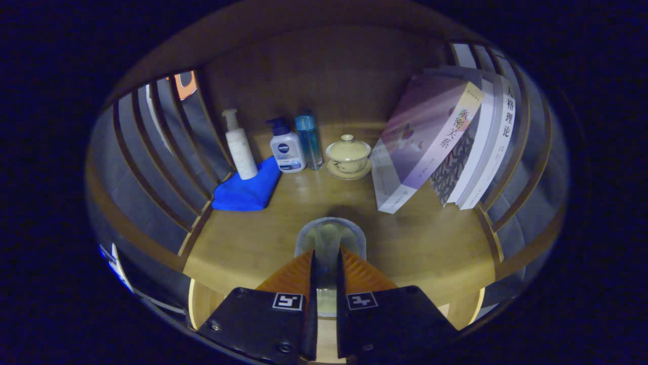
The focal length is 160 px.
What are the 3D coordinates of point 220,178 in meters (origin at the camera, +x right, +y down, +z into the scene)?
(-0.261, -0.017, 0.331)

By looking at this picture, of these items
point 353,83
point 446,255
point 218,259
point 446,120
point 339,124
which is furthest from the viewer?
point 339,124

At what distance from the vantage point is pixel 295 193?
11.89 inches

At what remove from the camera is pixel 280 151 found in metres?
0.310

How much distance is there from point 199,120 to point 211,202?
21.9cm

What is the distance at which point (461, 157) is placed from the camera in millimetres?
171

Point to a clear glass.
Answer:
[329, 238]

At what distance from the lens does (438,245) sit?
0.176 meters

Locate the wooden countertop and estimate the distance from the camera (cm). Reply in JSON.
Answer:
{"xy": [243, 238], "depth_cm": 23.0}

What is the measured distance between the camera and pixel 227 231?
0.787 feet

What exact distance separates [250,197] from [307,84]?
10.48 inches

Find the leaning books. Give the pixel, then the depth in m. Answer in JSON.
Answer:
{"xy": [430, 141], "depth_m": 0.151}

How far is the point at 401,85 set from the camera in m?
0.230

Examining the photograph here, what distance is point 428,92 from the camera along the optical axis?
155mm

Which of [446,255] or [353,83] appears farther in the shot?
[353,83]

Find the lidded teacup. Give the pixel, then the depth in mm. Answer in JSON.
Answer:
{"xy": [349, 154], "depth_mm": 273}

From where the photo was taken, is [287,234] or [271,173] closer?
[287,234]

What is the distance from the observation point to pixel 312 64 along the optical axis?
215mm

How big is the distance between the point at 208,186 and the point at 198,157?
0.077 meters

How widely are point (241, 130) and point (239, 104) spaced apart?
2.83 inches

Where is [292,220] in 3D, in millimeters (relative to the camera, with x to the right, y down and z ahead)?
(-57, 67, 252)
